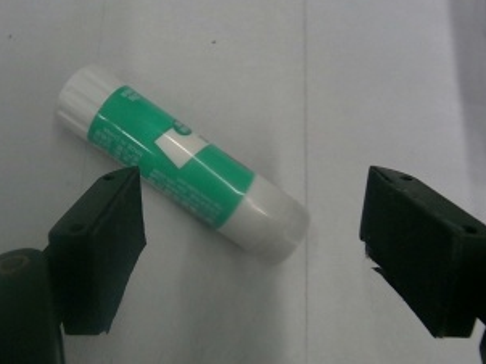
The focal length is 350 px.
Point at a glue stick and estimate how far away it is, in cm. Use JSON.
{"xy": [179, 173], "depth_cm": 11.9}
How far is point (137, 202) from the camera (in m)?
0.092
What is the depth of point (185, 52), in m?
0.154
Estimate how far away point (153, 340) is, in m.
0.131
